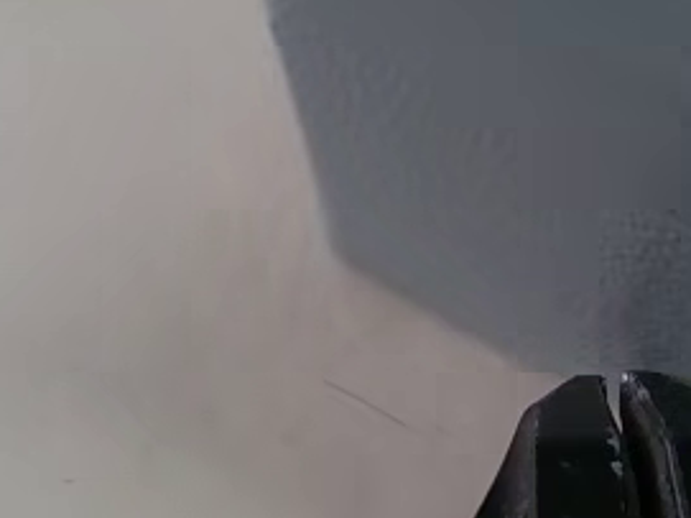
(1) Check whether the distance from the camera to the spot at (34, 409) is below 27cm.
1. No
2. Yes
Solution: 2.
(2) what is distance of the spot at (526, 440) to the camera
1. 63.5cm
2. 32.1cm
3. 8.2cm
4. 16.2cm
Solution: 3.
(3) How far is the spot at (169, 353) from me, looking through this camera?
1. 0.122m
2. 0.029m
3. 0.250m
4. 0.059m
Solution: 1.
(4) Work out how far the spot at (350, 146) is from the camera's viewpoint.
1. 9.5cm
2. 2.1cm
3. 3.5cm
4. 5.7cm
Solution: 1.
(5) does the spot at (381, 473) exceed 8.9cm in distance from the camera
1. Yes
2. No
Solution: 1.
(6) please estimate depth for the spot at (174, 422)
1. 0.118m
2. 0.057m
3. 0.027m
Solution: 1.
